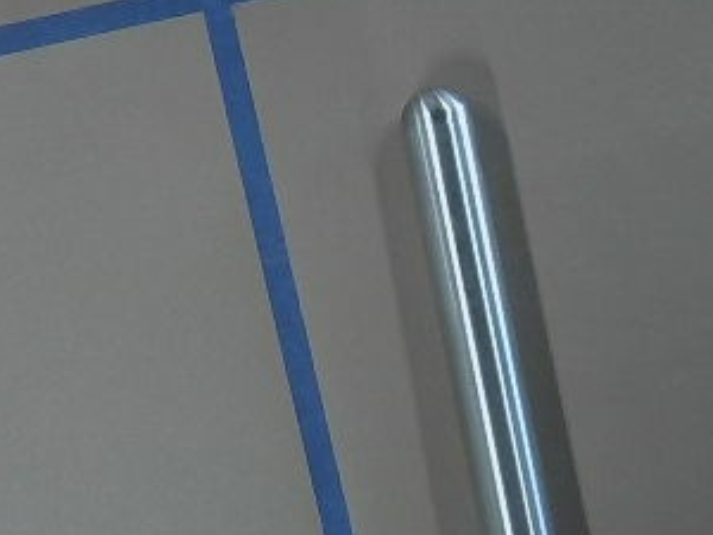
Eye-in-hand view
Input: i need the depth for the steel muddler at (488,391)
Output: Looks like 14.5 inches.
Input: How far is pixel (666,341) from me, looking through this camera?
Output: Maybe 15.0 inches.
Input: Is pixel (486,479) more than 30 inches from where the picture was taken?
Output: nope
